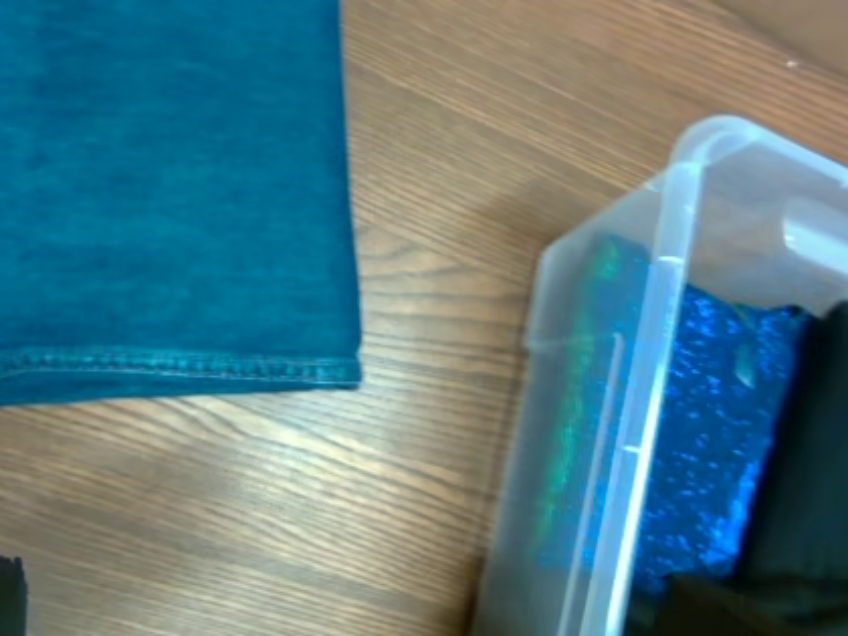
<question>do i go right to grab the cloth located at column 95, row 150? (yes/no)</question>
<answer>no</answer>
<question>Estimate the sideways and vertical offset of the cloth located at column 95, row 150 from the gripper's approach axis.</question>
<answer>To center the cloth located at column 95, row 150 on the tool axis, the gripper moves 10.5 cm left and 3.0 cm up.</answer>
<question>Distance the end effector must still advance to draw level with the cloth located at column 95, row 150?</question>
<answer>Ignoring sideways offset, the cloth located at column 95, row 150 is ahead of the fingertips along the approach axis by 22.6 cm.</answer>
